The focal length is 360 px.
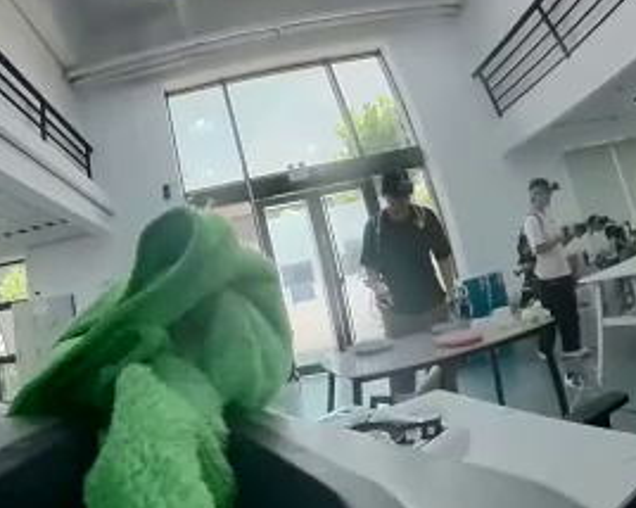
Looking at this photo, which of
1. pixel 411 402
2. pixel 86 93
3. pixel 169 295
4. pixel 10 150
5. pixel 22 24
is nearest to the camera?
pixel 169 295

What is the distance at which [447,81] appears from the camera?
17.468ft

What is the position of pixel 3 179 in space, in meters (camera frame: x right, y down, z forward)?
(-2.377, -0.586, 1.998)

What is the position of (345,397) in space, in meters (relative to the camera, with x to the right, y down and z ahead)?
(0.324, 1.407, 3.636)

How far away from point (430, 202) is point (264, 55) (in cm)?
315.6

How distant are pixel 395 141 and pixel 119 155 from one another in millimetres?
3958

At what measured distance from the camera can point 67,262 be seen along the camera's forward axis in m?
3.907

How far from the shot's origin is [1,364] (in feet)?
11.777

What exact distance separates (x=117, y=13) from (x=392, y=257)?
484.6 centimetres

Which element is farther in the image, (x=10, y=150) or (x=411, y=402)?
(x=10, y=150)

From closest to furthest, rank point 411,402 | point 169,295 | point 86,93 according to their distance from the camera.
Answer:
1. point 169,295
2. point 411,402
3. point 86,93

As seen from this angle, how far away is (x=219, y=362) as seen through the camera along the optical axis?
93 millimetres

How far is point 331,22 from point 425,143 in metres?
2.178

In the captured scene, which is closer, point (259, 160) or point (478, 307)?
point (478, 307)

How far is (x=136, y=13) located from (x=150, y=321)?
582.4 cm

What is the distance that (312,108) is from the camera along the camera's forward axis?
17.015 ft

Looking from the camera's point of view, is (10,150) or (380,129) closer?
(10,150)

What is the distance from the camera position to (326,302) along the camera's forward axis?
4823mm

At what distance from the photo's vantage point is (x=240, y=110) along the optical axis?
4976mm

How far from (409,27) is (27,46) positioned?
18.325 ft

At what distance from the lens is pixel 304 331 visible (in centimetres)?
471.1

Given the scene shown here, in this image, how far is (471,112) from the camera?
5.289 metres

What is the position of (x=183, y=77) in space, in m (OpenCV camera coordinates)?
(-1.811, -2.651, 4.686)
